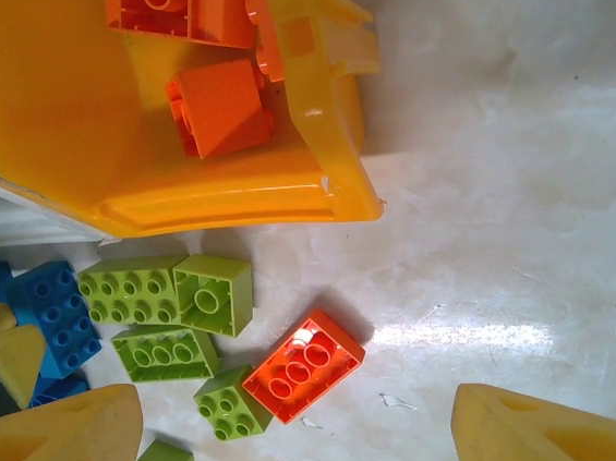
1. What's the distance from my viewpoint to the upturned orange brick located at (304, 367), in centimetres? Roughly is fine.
20
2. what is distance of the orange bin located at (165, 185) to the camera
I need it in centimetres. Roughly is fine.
16
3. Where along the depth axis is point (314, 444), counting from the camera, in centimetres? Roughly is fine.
24
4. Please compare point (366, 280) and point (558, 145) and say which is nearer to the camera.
point (558, 145)
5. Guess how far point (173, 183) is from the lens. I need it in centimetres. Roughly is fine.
16
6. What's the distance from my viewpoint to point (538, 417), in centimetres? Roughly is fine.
7
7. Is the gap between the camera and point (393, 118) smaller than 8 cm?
no
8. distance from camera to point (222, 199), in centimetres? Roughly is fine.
15
